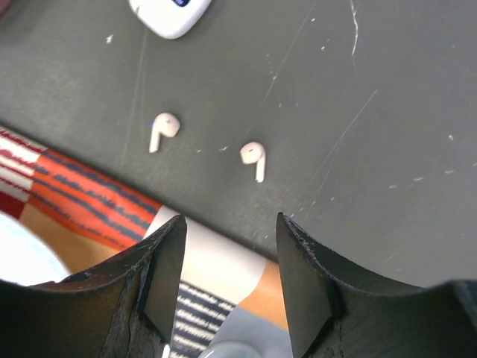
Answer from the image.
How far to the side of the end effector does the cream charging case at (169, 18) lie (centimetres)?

For the cream charging case at (169, 18): 4.1 centimetres to the left.

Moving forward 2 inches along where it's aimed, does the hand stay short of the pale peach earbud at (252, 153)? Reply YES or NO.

YES

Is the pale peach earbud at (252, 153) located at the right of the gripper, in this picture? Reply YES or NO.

YES

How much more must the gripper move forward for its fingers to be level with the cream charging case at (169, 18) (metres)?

0.122 metres or so.

